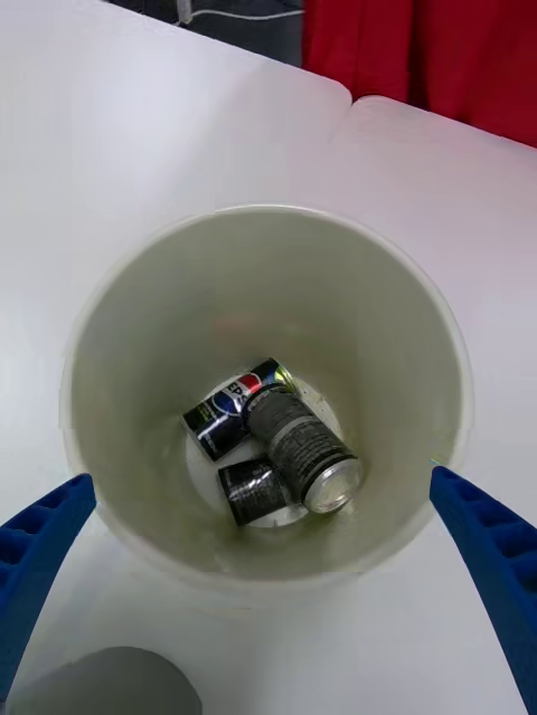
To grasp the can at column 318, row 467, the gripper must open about 1.9 inches.
